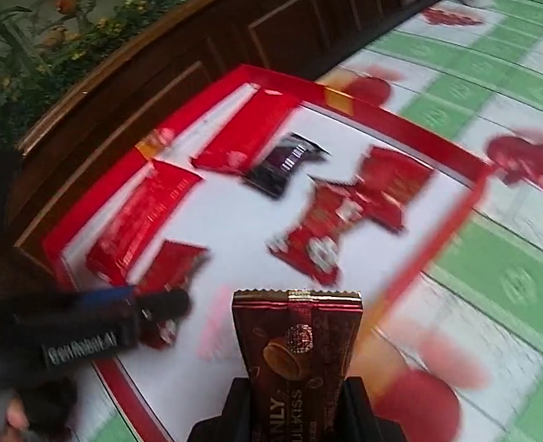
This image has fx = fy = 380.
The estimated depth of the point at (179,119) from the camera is 0.348 metres.
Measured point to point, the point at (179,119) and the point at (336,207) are 0.202 metres apart.
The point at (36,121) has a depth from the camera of 0.763 metres.
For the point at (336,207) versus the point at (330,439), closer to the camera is the point at (330,439).
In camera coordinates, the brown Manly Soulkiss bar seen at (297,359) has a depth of 0.110 metres.
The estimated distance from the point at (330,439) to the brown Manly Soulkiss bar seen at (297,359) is 0.027 metres.
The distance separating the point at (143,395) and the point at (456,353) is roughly 0.195 metres.
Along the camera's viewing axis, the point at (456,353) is 0.177 metres out.
